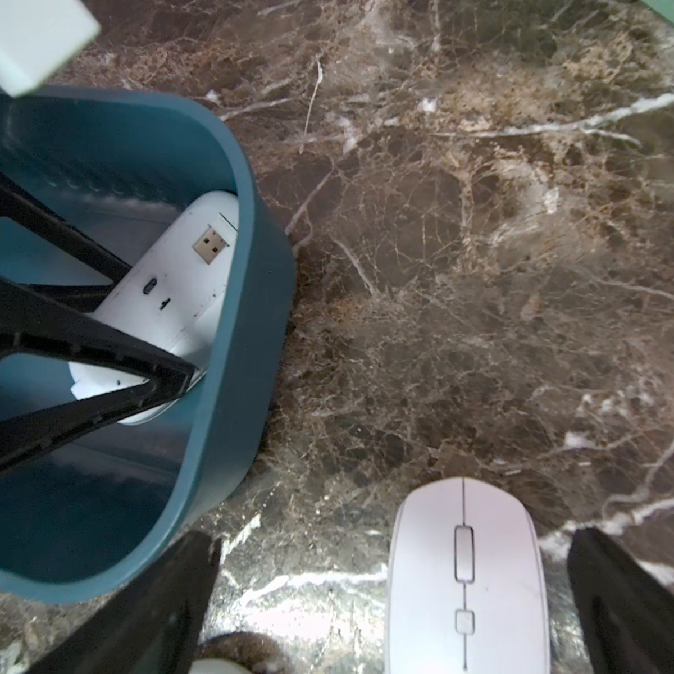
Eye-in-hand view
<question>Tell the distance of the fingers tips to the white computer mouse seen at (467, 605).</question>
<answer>Roughly 5.9 centimeters.</answer>
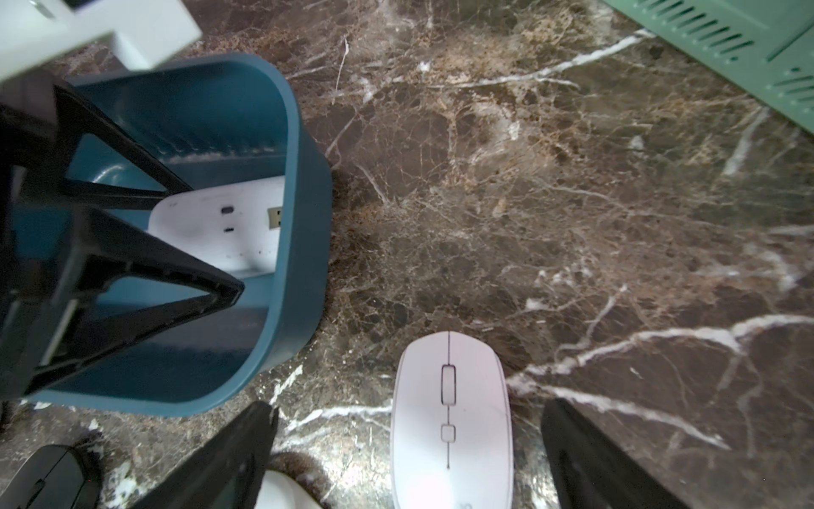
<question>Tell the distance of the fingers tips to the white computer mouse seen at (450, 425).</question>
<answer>Roughly 5.0 centimeters.</answer>
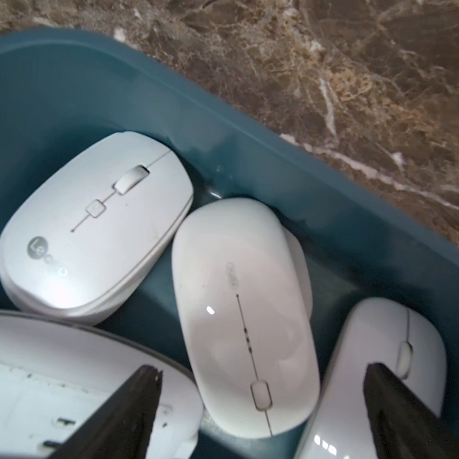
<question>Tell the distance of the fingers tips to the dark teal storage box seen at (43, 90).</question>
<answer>Roughly 13.1 centimeters.</answer>
